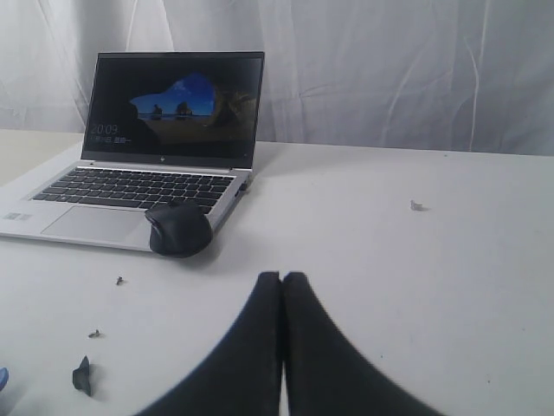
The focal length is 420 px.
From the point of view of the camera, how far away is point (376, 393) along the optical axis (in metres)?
0.064

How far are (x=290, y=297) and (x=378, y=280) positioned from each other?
0.362 meters

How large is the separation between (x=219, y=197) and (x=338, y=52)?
37.6 cm

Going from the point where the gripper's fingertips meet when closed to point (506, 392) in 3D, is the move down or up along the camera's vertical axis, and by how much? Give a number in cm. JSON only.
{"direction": "down", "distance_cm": 11.9}

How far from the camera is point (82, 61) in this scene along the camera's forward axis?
0.950m

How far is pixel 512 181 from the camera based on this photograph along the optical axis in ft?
1.993

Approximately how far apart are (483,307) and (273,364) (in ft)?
1.261

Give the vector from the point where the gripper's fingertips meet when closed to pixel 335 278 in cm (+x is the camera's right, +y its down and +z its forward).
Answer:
(6.1, 6.1, 32.4)

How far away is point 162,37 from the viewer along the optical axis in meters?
0.869

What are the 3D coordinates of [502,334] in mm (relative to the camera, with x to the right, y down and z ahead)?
(194, 125, 368)

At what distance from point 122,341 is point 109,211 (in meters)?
0.238

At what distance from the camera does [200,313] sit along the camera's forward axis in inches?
16.14

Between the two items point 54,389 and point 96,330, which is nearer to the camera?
point 54,389

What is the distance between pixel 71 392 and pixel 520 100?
761 millimetres

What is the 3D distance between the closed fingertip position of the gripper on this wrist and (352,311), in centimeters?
30.1

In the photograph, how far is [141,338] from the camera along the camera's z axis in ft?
1.265

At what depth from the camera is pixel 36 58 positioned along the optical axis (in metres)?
0.984

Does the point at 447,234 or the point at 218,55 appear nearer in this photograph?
the point at 447,234

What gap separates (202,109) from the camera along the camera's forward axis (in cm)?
69.2

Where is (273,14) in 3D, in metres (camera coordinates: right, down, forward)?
(-0.003, -0.319, 0.783)

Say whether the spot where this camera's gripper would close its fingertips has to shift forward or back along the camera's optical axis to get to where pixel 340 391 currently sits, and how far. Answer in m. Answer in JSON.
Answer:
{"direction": "back", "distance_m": 0.055}

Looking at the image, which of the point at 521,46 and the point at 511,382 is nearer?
the point at 511,382

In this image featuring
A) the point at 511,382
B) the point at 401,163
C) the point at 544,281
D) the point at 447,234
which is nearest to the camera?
the point at 511,382

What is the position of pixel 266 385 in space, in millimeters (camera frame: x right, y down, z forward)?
(-1, 30, 67)

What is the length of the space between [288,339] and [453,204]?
531 mm

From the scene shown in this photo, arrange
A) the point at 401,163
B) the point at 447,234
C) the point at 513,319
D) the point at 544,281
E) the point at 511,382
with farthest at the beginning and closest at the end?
the point at 401,163 > the point at 447,234 > the point at 544,281 > the point at 513,319 > the point at 511,382

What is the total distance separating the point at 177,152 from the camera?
69.0 centimetres
